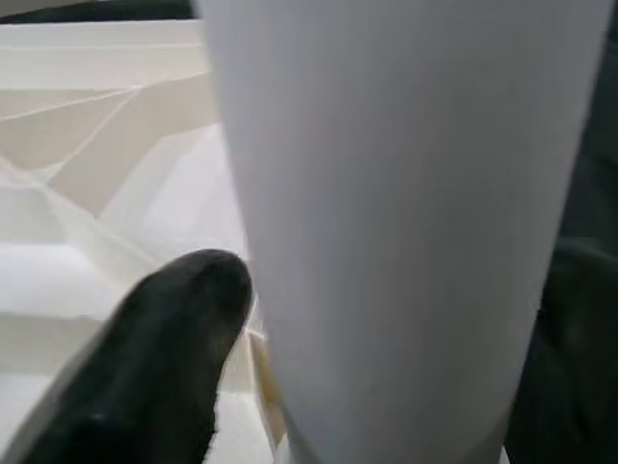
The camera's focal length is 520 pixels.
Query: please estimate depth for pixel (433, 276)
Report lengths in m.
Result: Approximately 0.054 m.
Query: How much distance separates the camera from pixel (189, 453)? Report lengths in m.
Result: Approximately 0.069 m.
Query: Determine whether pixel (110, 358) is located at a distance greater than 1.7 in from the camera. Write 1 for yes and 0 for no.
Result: 1
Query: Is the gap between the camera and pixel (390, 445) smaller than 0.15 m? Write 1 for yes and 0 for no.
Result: 1
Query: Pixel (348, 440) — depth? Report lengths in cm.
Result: Approximately 7.0 cm.
